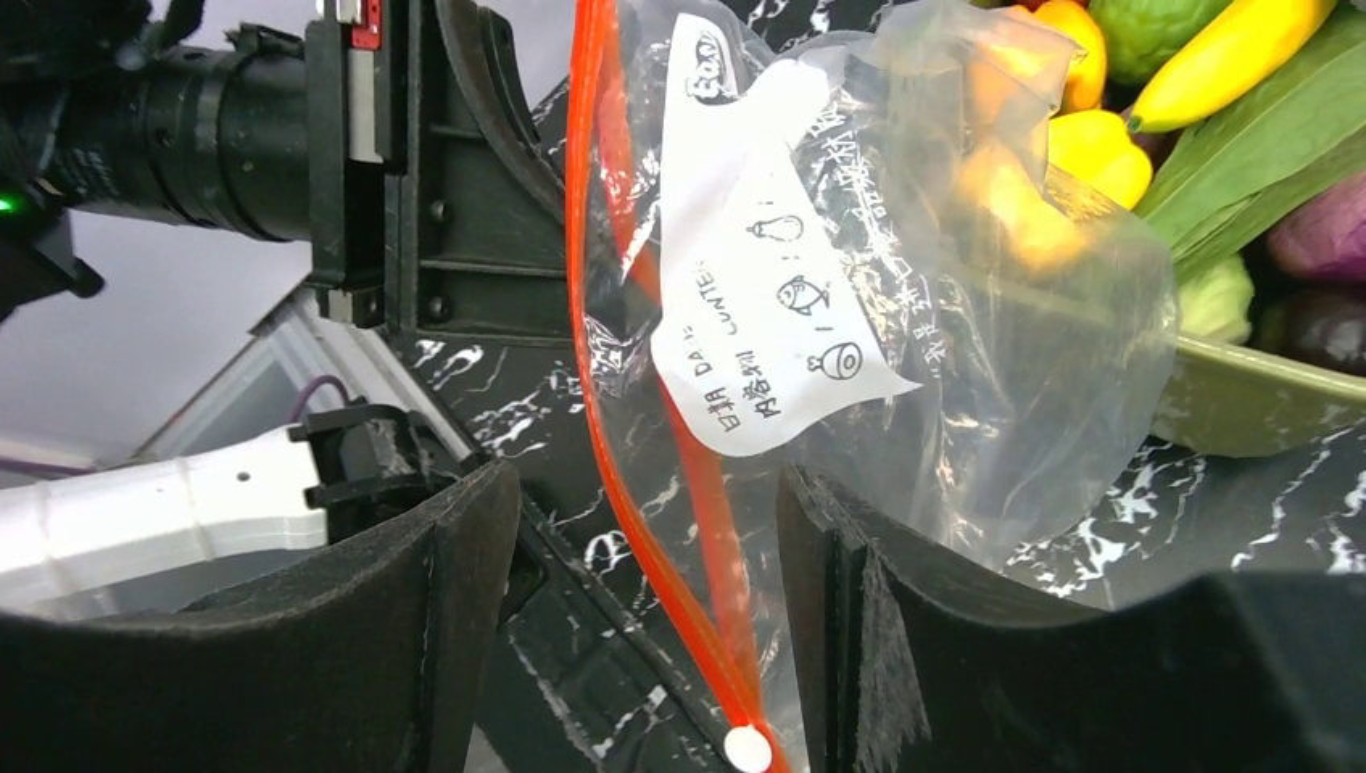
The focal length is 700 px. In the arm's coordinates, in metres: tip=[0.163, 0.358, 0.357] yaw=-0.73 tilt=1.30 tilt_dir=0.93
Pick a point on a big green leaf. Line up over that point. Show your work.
Big green leaf: pixel (1292, 119)
Where the gripper would land: (705, 520)
Offset right in the picture ≈ 0.237 m
Offset up in the picture ≈ 0.180 m
Picture right, in the arm's axes = (cos(yaw), sin(yaw)) = (cos(-0.73), sin(-0.73)) = (0.745, -0.667)
Picture up, in the arm's axes = (-sin(yaw), cos(yaw)) = (0.667, 0.745)
Move = offset right · picture right + offset up · picture up = 0.237 · (0.745, -0.667) + 0.180 · (0.667, 0.745) = (0.297, -0.024) m
New position = tip + move = (0.163, 0.358) + (0.297, -0.024) = (0.460, 0.334) m
Distance to move = √(0.297² + (-0.024)²) = 0.298 m
Already lined up (within 0.02 m)? 0.298 ≥ 0.02, so no
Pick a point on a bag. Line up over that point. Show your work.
Bag: pixel (875, 305)
Where the gripper would land: (705, 520)
Offset right in the picture ≈ 0.052 m
Offset up in the picture ≈ 0.052 m
Picture right, in the arm's axes = (cos(yaw), sin(yaw)) = (cos(-0.73), sin(-0.73)) = (0.745, -0.667)
Picture up, in the arm's axes = (-sin(yaw), cos(yaw)) = (0.667, 0.745)
Move = offset right · picture right + offset up · picture up = 0.052 · (0.745, -0.667) + 0.052 · (0.667, 0.745) = (0.073, 0.004) m
New position = tip + move = (0.163, 0.358) + (0.073, 0.004) = (0.236, 0.362) m
Distance to move = √(0.073² + 0.004²) = 0.073 m
Already lined up (within 0.02 m)? 0.073 ≥ 0.02, so no
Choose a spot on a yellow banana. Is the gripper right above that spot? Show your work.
Yellow banana: pixel (1254, 36)
Where the gripper would land: (705, 520)
Offset right in the picture ≈ 0.231 m
Offset up in the picture ≈ 0.220 m
Picture right, in the arm's axes = (cos(yaw), sin(yaw)) = (cos(-0.73), sin(-0.73)) = (0.745, -0.667)
Picture up, in the arm's axes = (-sin(yaw), cos(yaw)) = (0.667, 0.745)
Move = offset right · picture right + offset up · picture up = 0.231 · (0.745, -0.667) + 0.220 · (0.667, 0.745) = (0.319, 0.010) m
New position = tip + move = (0.163, 0.358) + (0.319, 0.010) = (0.482, 0.368) m
Distance to move = √(0.319² + 0.010²) = 0.319 m
Lined up (within 0.02 m)? 0.319 ≥ 0.02, so no
